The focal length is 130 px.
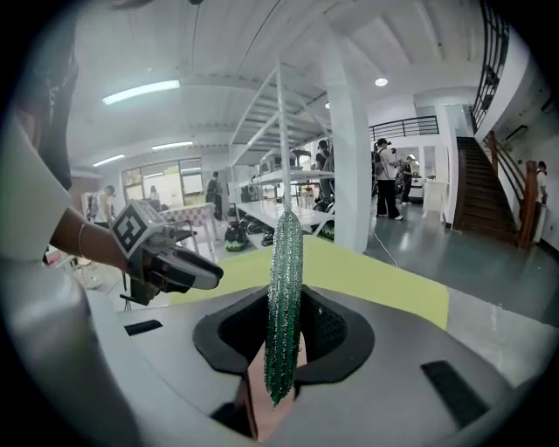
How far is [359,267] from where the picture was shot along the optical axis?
1.225 ft

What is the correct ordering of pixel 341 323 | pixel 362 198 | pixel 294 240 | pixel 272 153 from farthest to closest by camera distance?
pixel 272 153 → pixel 362 198 → pixel 294 240 → pixel 341 323

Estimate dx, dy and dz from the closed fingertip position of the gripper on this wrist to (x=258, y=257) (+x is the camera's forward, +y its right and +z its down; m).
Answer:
(0.400, -0.103, 0.084)

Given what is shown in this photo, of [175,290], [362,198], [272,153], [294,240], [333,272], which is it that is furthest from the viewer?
[272,153]

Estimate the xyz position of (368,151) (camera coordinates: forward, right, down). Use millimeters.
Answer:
(882, 660, -571)

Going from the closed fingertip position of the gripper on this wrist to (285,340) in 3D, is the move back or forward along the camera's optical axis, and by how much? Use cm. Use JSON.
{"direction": "back", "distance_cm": 4.3}

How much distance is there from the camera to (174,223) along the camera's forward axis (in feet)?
4.916

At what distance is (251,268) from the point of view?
43.6 centimetres

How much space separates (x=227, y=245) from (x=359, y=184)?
6.052 ft

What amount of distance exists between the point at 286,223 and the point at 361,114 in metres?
1.235

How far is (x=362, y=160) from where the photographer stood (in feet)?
2.803

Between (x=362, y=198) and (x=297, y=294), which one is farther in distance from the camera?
(x=362, y=198)

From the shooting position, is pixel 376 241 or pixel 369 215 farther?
pixel 376 241

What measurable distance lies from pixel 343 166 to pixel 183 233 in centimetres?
190.2

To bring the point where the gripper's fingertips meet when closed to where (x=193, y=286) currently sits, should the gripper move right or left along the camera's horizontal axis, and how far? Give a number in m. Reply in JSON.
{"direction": "left", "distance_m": 0.132}

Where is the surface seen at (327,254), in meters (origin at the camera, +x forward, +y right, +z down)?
(0.476, 0.159, 0.121)

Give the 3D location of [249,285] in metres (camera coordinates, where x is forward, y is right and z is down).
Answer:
(0.357, -0.106, 0.183)

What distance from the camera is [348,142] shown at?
83.4 centimetres

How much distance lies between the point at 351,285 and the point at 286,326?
1.044ft

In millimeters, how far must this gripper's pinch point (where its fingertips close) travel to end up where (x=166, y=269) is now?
166

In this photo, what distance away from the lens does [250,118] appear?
1.380 metres

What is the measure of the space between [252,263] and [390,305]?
0.437 meters

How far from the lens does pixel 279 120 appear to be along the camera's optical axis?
2.481ft

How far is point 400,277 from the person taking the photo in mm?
289

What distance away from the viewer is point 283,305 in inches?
2.95

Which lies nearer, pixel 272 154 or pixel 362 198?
pixel 362 198

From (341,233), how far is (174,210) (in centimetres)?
215.6
